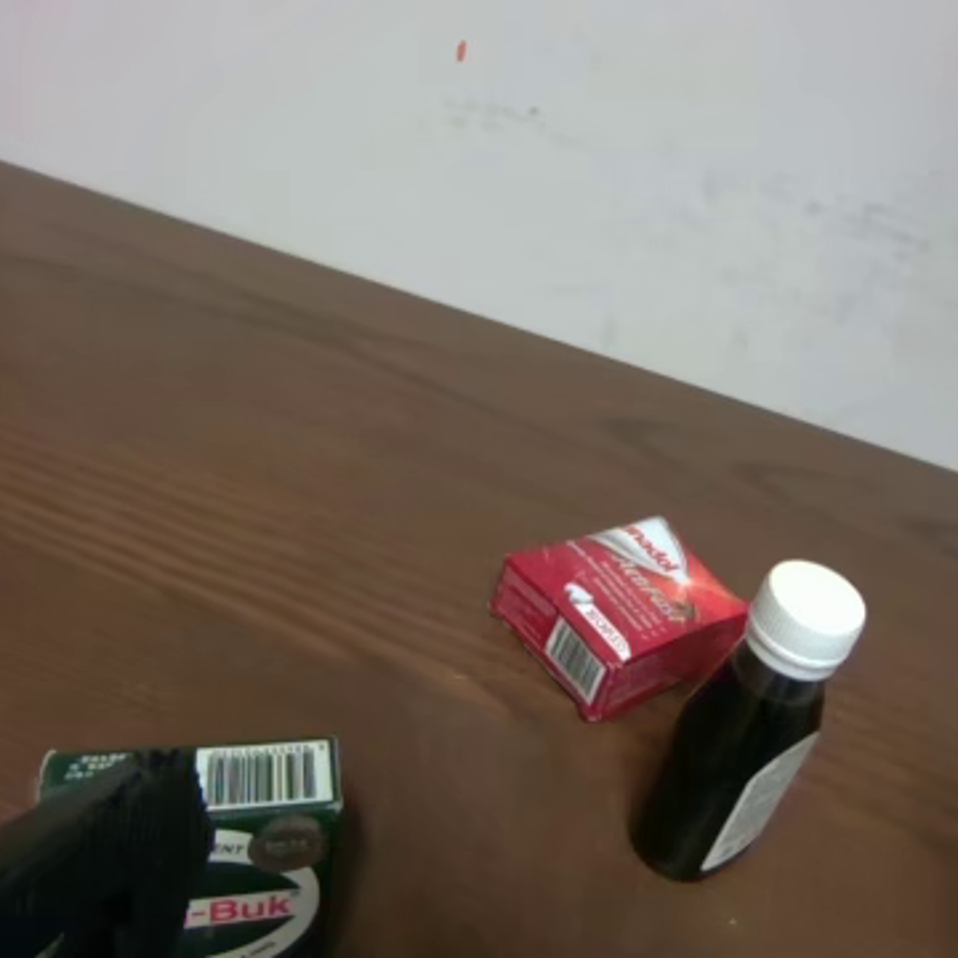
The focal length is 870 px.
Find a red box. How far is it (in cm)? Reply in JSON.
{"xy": [616, 608], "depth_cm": 33.5}
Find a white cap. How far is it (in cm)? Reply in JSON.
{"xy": [810, 610], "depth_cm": 24.3}
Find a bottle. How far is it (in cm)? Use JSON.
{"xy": [743, 735], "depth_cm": 25.6}
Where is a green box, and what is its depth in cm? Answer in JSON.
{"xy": [272, 781], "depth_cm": 20.6}
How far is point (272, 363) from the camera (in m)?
0.506
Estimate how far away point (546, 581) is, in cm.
34.2
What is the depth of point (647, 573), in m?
0.358
